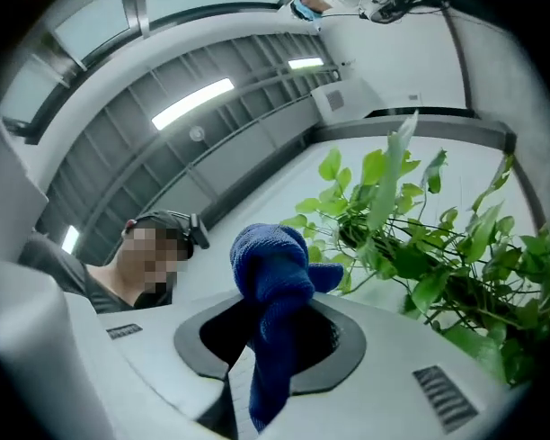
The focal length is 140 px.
What margin of depth does the spot at [263, 98] have over the spot at [280, 291]?
A: 0.6 meters
B: 0.4 meters
C: 1.1 meters
D: 2.0 meters

D

The spot at [303, 211] or the spot at [240, 95]: which one is farther away from the camera?
A: the spot at [240, 95]
B: the spot at [303, 211]

A

From the viewpoint of this shot, is the spot at [273, 180] under 5 meters away?
A: No
B: Yes

B

Report the depth value at the spot at [214, 118].
A: 3.7 meters
B: 1.8 meters
C: 0.9 meters
D: 7.3 meters

B

Estimate the real-world distance between the spot at [240, 95] and the spot at [263, 98].
A: 0.5 meters
B: 0.3 meters

A

need distance the spot at [280, 291] to the spot at [303, 211]
A: 1.0 meters
B: 0.6 meters

B

Estimate depth: the spot at [342, 144].
A: 3.7 meters
B: 1.1 meters
C: 6.7 meters
D: 2.0 meters

D

